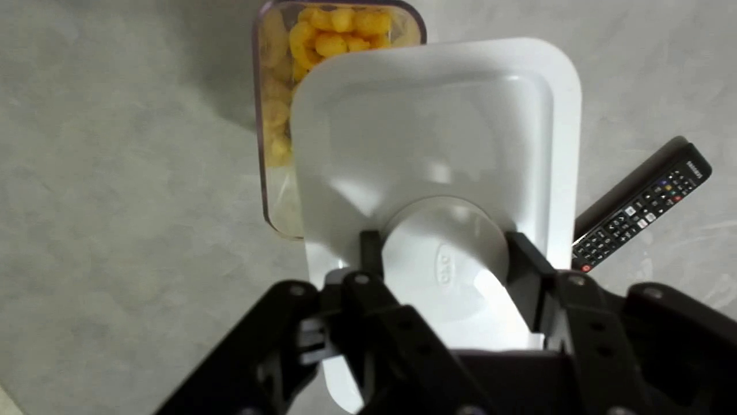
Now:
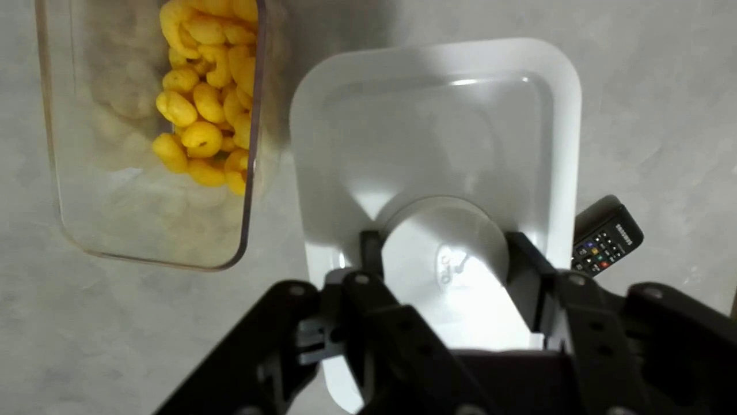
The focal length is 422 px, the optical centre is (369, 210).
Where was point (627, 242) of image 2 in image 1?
[697, 176]
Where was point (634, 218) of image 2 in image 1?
[702, 154]
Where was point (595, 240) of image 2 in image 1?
[668, 177]
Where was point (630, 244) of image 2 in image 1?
[700, 178]
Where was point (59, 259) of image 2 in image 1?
[204, 252]
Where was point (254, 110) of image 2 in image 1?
hidden
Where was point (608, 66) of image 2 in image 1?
[673, 22]
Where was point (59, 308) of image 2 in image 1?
[206, 293]
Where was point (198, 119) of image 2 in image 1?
hidden
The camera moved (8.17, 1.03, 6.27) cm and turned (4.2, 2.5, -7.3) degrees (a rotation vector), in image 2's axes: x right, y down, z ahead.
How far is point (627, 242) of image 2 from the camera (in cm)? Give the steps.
In image 1: (697, 176)
Lens distortion: small
With the camera's turn undone = (697, 176) rotated by (-4.2, -2.5, 7.3) degrees = (668, 247)
Disparity in x = 668 - 627 = 41 px
Pixels from centre = 668 - 369 = 299 px
Depth = (focal length * move right - pixels from centre * move ahead) / disparity = (422 * 8.17 - 299 * 6.27) / 41 = (3447.74 - 1874.73) / 41 = 1573.01 / 41 = 38.4 cm
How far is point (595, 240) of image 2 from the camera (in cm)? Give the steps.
In image 1: (668, 177)
Lens distortion: small
With the camera's turn undone = (668, 177) rotated by (-4.2, -2.5, 7.3) degrees = (641, 244)
Disparity in x = 641 - 595 = 46 px
Pixels from centre = 641 - 369 = 272 px
Depth = (focal length * move right - pixels from centre * move ahead) / disparity = (422 * 8.17 - 272 * 6.27) / 46 = (3447.74 - 1705.44) / 46 = 1742.3 / 46 = 37.9 cm
